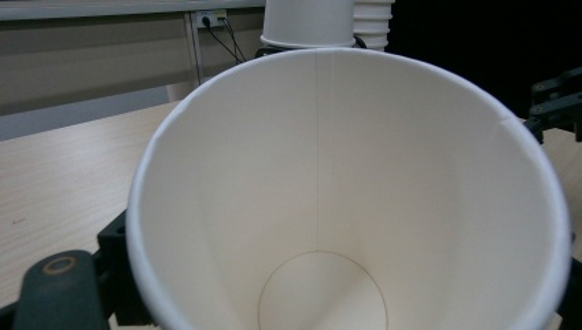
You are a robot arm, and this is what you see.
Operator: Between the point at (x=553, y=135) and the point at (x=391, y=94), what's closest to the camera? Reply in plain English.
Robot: Between the point at (x=553, y=135) and the point at (x=391, y=94), the lens is nearest to the point at (x=391, y=94).
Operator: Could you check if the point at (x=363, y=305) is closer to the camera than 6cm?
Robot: Nope.
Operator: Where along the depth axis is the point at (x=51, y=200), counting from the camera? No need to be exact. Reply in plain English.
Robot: From where the picture was taken, the point at (x=51, y=200) is about 28cm away.
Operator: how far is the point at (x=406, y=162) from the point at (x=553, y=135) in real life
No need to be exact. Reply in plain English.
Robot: A string stretched from the point at (x=553, y=135) to the point at (x=406, y=162) would measure 44cm.
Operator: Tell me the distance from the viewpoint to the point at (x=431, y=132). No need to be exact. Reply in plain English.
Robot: The depth of the point at (x=431, y=132) is 9cm.
